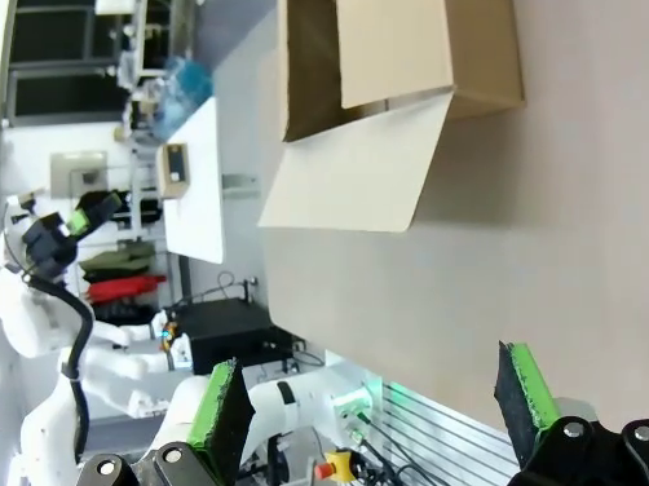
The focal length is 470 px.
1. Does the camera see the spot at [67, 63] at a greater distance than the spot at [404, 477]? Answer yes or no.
Yes.
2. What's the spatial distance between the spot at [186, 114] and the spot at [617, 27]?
About 4.07m.
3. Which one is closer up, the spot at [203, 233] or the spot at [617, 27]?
The spot at [617, 27].
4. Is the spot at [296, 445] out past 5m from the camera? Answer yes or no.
No.
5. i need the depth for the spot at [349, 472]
About 1.00m.
